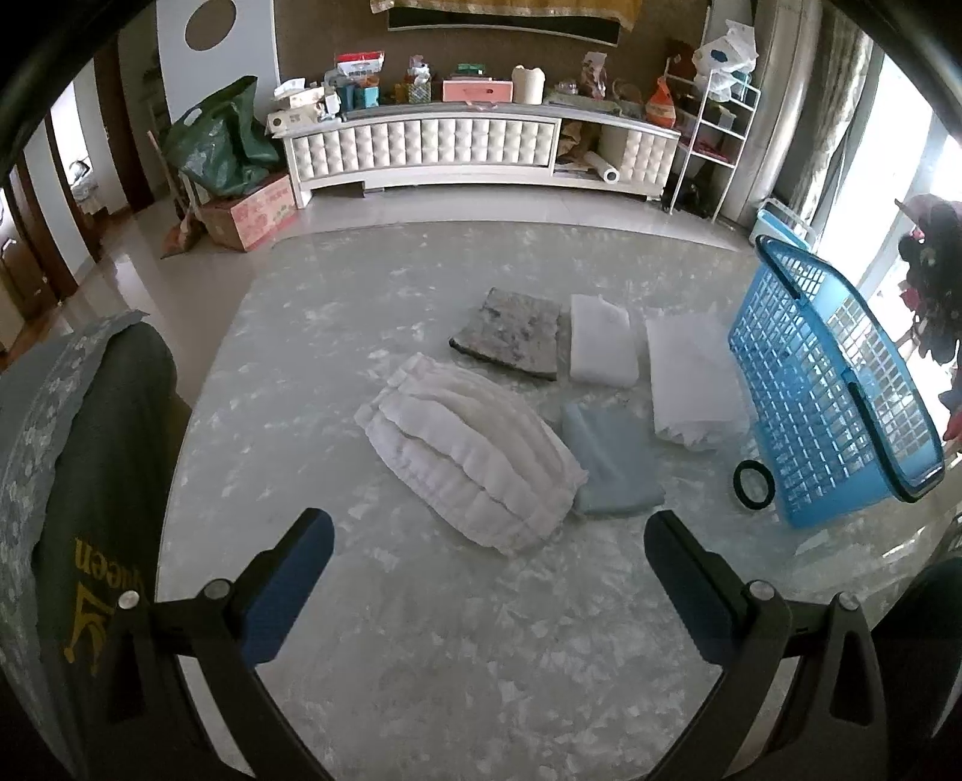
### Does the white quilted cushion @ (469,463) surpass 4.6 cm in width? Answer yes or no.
Yes.

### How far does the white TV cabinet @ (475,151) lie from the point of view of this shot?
From the lens, the white TV cabinet @ (475,151) is about 123.4 cm away.

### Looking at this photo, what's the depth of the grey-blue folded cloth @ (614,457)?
Along the camera's viewing axis, the grey-blue folded cloth @ (614,457) is 25.6 cm out.

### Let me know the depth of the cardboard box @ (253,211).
The z-distance from the camera to the cardboard box @ (253,211) is 104.1 cm.

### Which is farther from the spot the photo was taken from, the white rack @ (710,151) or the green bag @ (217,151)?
In this photo, of the white rack @ (710,151) and the green bag @ (217,151), the more distant one is the white rack.

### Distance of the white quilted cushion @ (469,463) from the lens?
The range from the camera to the white quilted cushion @ (469,463) is 23.1 cm.

